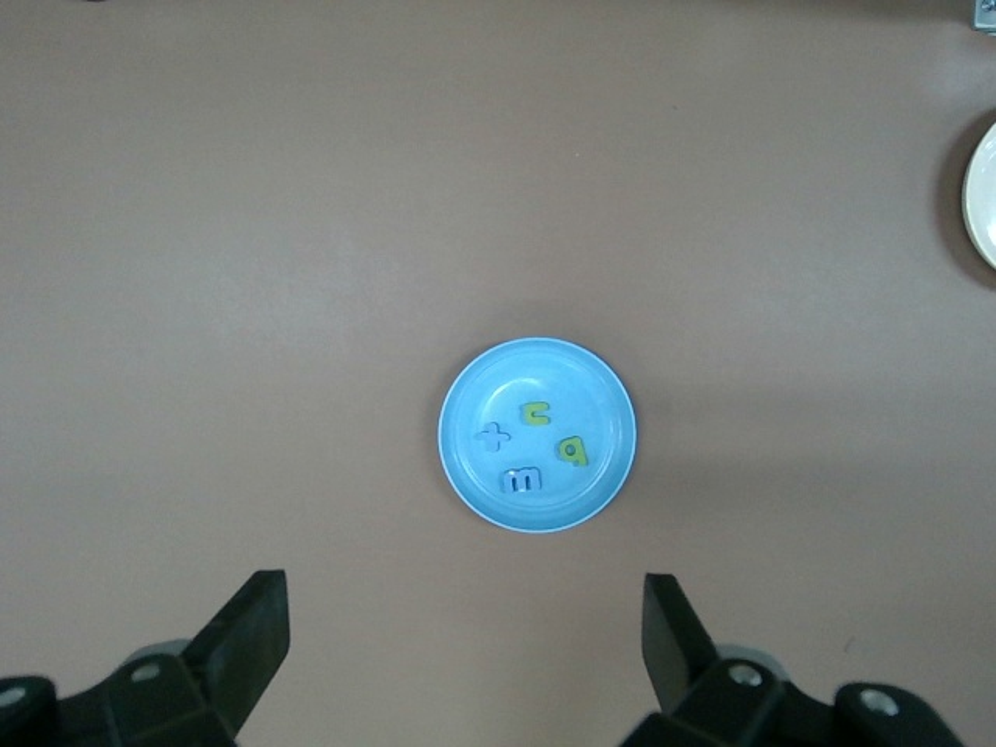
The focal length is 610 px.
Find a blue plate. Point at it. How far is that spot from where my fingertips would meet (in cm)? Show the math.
Where the fingertips would meet: at (465, 608), depth ≈ 16.4 cm
Blue plate: at (537, 420), depth ≈ 62.7 cm
Ahead = object depth - fingertip depth = 62.7 - 16.4 = 46.3 cm
Right of the fingertips ≈ 4.6 cm
Down from the fingertips ≈ -2.0 cm
Total distance = sqrt(ahead^2 + right^2 + down^2) = sqrt(46.3^2 + 4.6^2 + (-2.0)^2) = 46.6 cm
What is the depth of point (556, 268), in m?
0.623
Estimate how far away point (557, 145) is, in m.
0.614
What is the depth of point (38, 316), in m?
0.622
